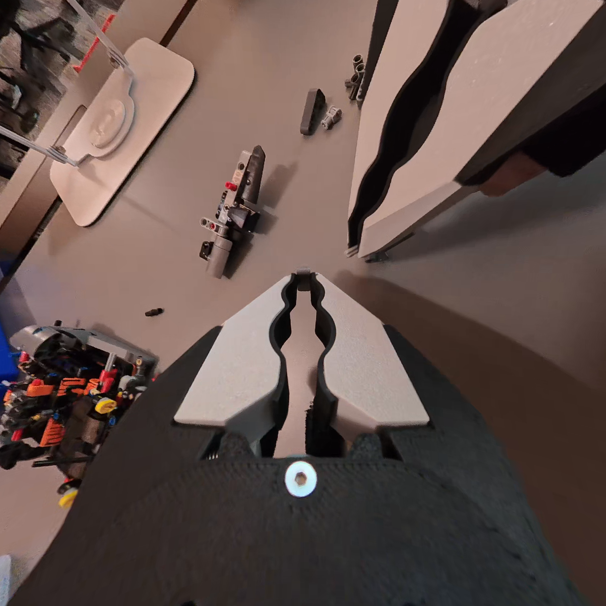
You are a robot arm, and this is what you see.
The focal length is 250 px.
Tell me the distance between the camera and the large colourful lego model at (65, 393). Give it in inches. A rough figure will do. 8 in.
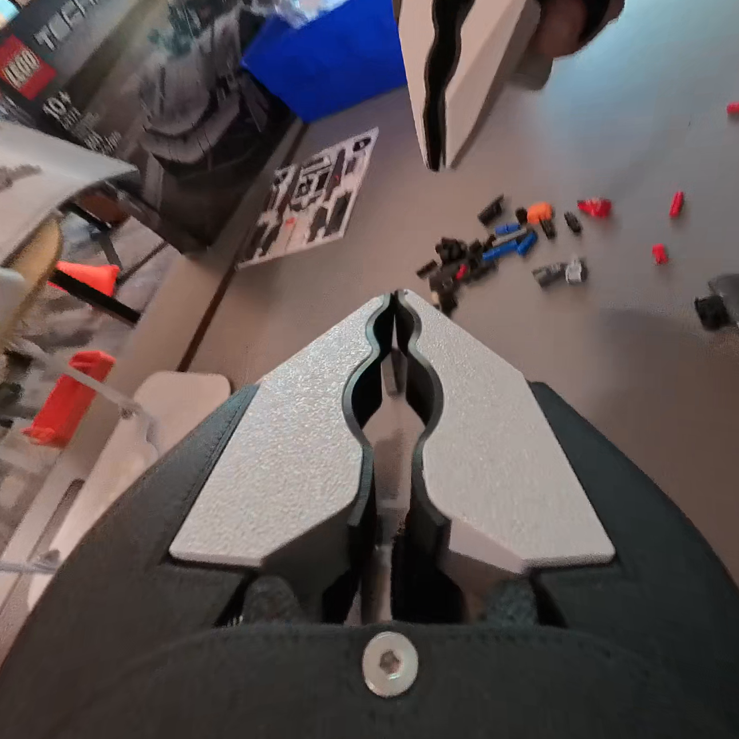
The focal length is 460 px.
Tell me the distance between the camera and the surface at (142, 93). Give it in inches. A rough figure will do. 19 in.
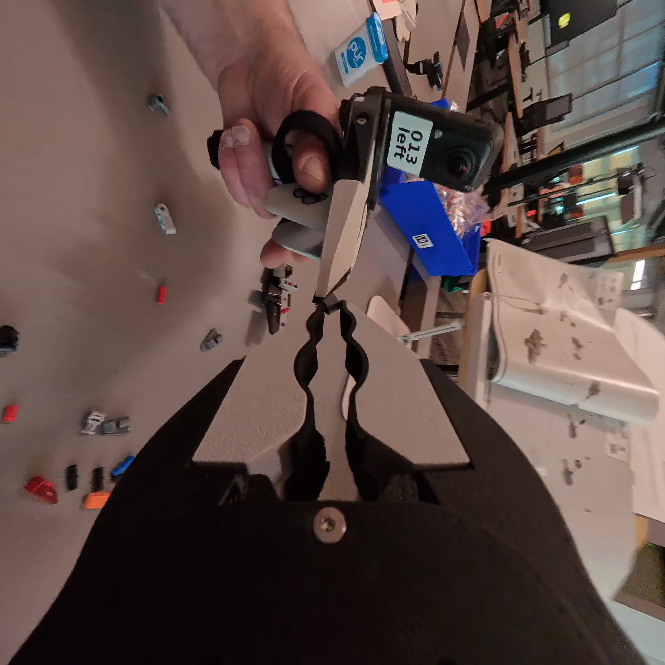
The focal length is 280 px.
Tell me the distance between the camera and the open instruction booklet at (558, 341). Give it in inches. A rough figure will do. 14 in.
